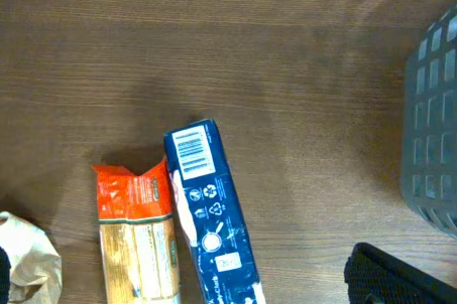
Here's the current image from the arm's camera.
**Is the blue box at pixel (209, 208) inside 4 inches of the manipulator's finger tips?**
No.

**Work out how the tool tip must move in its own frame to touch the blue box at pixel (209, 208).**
0.8 inches to the right, 4.4 inches down, 6.9 inches forward.

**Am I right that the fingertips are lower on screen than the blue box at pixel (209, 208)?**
Yes.

